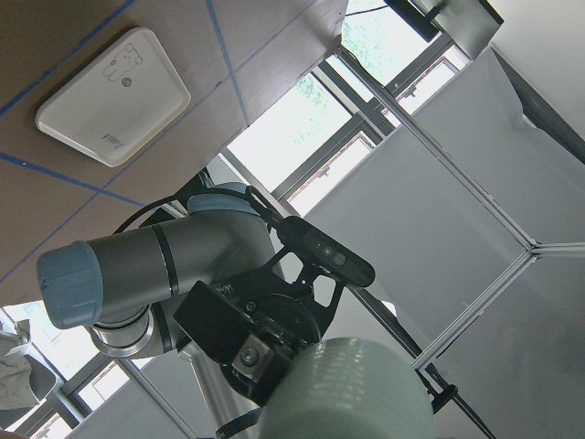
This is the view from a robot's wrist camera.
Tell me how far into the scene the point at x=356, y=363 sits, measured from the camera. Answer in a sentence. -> It's 0.154 metres away.
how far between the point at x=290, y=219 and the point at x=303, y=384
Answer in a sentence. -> That's roughly 0.196 metres.
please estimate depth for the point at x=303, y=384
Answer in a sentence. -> The point at x=303, y=384 sits about 0.150 metres away.
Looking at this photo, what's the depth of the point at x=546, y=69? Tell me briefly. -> Maybe 2.478 metres.
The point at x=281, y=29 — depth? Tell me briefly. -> Roughly 0.973 metres from the viewpoint.
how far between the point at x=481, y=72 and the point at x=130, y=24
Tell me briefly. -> Straight line: 2.702 metres.
